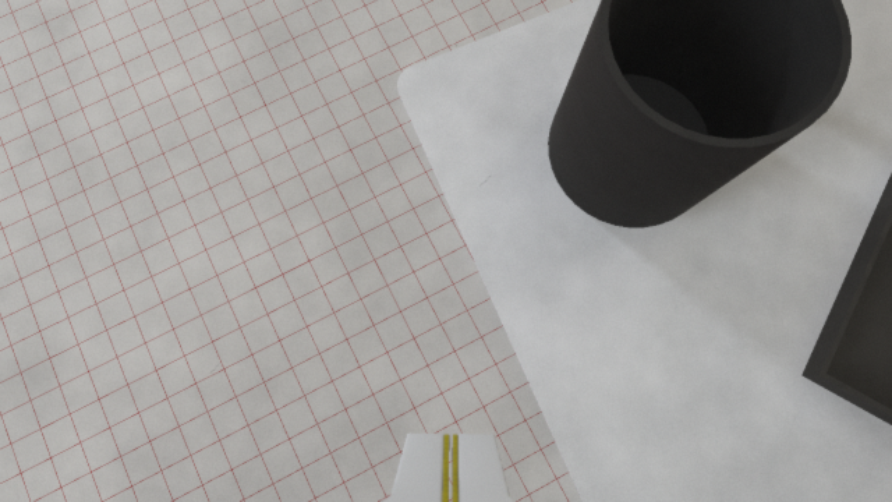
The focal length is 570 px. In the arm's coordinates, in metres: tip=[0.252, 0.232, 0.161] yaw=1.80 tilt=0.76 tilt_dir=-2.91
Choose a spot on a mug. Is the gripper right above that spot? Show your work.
Mug: at (694, 88)
Spot straight below the gripper: (450, 414)
Offset right in the image ≈ 0.118 m
Offset up in the image ≈ 0.156 m
Image right, in the arm's axes = (cos(yaw), sin(yaw)) = (cos(1.80), sin(1.80)) = (-0.227, 0.974)
Image up, in the arm's axes = (-sin(yaw), cos(yaw)) = (-0.974, -0.227)
Move = offset right × image right + offset up × image up = 0.118 × (-0.227, 0.974) + 0.156 × (-0.974, -0.227) = (-0.179, 0.080) m
Target = tip + move = (0.252, 0.232) + (-0.179, 0.080) = (0.073, 0.312) m
Distance to move = √((-0.179)² + 0.080²) = 0.196 m
Lined up (within 0.02 m)? 0.196 ≥ 0.02, so no
